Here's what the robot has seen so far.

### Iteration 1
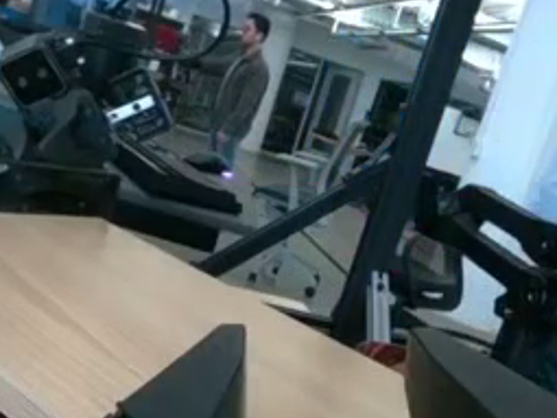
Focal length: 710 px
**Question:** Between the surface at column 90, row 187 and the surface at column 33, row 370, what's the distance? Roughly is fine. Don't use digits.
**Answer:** Thirty-three centimetres.

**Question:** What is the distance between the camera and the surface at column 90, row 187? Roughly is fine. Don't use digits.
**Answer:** Fifty-seven centimetres.

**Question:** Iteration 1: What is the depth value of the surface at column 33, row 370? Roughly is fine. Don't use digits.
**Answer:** Twenty-five centimetres.


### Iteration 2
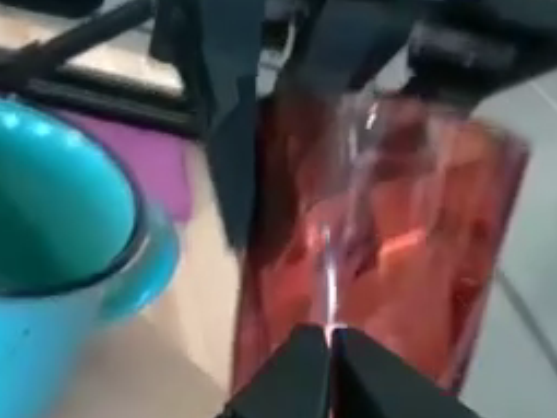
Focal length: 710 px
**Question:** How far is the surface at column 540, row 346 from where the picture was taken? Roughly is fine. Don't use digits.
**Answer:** Two hundred eighteen centimetres.

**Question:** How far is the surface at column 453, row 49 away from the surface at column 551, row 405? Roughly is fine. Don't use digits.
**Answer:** One hundred ninety-six centimetres.

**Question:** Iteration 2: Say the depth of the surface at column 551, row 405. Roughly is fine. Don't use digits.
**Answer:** One hundred ninety-eight centimetres.


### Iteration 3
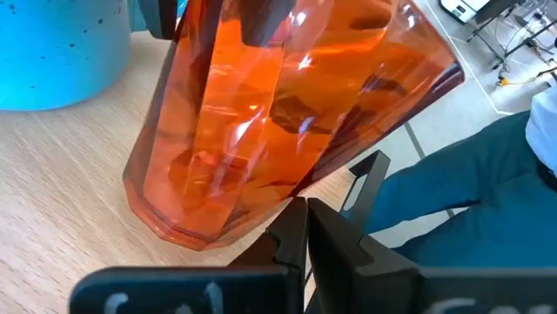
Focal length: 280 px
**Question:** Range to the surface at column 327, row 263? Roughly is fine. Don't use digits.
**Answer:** Seven centimetres.


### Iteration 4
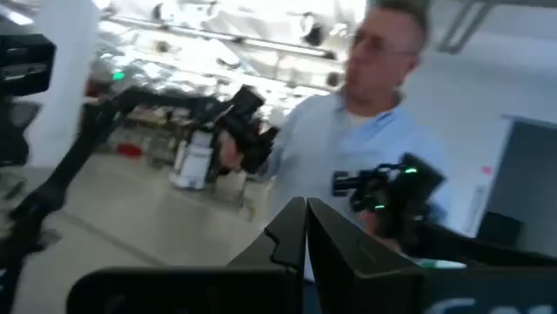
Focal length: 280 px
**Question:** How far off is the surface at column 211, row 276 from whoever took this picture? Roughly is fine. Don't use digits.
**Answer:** Three centimetres.

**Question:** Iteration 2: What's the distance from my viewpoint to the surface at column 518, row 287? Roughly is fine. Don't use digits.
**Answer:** Two hundred thirty-nine centimetres.

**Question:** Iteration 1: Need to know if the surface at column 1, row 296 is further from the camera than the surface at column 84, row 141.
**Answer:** No.

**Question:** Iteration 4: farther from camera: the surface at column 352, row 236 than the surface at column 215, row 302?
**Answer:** Yes.

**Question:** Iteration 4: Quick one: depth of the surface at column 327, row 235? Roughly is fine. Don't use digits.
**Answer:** Seven centimetres.

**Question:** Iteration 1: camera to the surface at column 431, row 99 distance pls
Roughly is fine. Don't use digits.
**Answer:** Seventy-eight centimetres.

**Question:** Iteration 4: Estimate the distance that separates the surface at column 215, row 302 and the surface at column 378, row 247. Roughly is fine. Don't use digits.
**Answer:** Four centimetres.

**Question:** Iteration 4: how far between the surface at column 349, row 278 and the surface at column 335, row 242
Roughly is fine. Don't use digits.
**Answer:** One centimetre.

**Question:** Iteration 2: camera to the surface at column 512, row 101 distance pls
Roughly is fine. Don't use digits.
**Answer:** Three hundred seventy-two centimetres.

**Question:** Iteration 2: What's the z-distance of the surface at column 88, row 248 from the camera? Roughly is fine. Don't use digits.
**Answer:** Twenty-nine centimetres.

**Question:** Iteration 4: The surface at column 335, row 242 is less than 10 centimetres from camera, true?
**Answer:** Yes.

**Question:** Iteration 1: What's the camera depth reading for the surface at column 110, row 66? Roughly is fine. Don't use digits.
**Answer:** Fifty-nine centimetres.

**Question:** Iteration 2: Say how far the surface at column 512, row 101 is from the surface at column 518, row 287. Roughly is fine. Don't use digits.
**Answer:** One hundred sixty-two centimetres.

